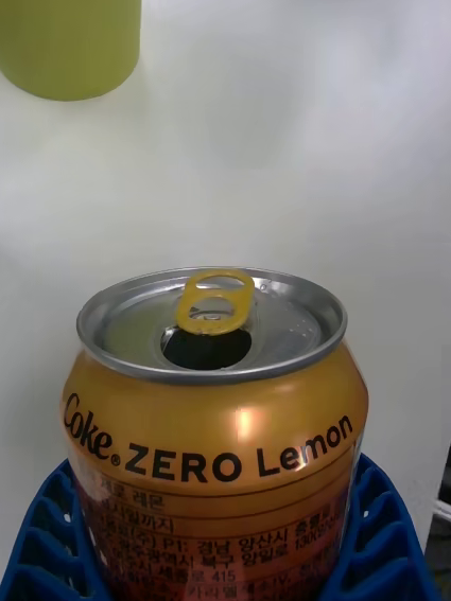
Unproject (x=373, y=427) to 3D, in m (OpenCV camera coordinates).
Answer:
(0.132, 0.114, 0.371)

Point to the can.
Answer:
[215, 438]

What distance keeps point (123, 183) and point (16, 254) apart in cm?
12.4

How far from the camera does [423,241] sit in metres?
0.445

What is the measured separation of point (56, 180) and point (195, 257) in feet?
0.520

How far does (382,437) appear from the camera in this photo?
0.369m

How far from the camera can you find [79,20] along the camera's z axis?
36.7cm

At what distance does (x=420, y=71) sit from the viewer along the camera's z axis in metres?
0.529

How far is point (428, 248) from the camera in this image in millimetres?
443

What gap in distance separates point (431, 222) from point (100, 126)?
0.368 metres

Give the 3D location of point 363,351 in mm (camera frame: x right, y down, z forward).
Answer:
(130, 48, 394)

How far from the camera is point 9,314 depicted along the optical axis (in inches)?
14.26

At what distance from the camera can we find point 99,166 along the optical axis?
42.4cm

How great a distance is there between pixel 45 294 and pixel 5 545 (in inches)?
7.98

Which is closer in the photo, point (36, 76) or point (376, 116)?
point (36, 76)

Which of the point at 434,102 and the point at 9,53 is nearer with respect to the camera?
the point at 9,53

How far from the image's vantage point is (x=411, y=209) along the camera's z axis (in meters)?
0.457

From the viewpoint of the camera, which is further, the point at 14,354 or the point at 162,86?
the point at 162,86
